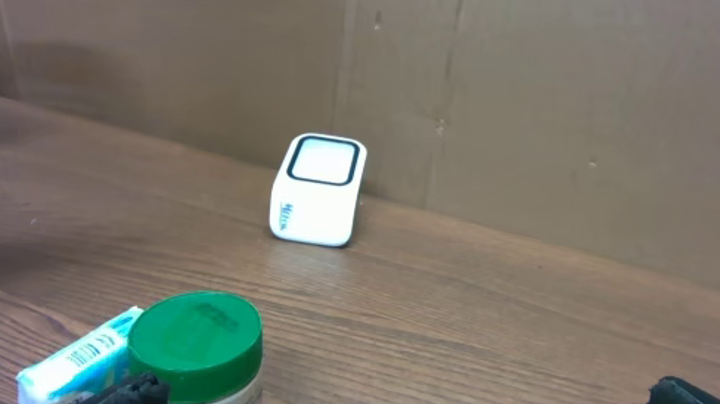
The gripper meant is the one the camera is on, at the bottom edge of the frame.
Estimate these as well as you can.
**Question:** Are my fingertips within 10 cm of the small jar?
**Answer:** No.

